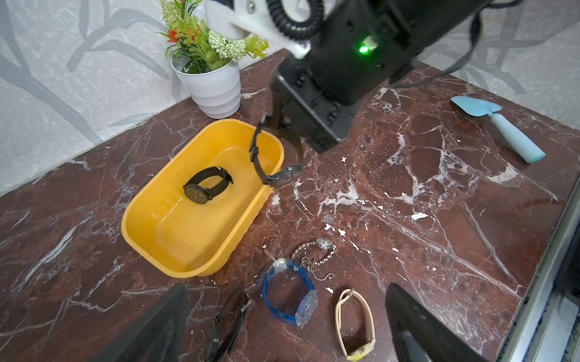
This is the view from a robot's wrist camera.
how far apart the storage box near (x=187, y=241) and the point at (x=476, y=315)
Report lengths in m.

0.420 metres.

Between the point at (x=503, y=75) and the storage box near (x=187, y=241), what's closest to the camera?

The storage box near (x=187, y=241).

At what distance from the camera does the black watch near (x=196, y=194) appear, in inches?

13.4 inches.

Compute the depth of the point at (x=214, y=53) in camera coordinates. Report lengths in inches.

14.6 inches.

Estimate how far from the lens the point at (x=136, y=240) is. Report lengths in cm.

27.4 centimetres.

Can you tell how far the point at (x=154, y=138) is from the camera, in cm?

45.3 centimetres.

